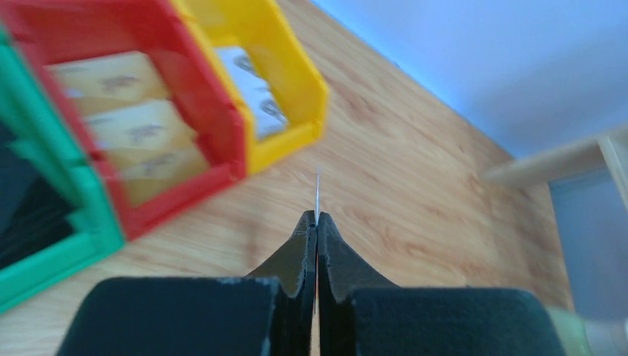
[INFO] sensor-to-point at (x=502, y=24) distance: 21.2 inches
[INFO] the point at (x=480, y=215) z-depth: 24.1 inches
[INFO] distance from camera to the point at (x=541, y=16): 20.3 inches
